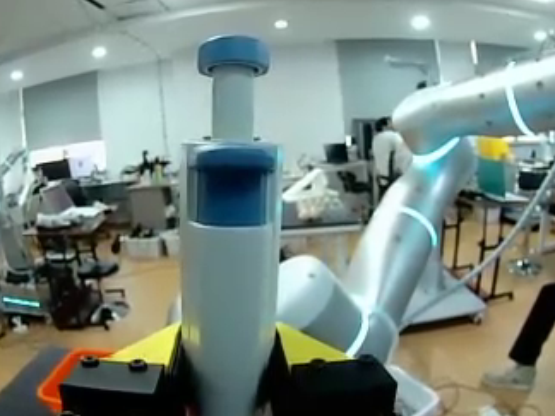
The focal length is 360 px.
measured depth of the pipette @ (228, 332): 0.09 meters.
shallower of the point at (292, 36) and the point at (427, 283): The point at (427, 283).
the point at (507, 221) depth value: 4.02 meters.
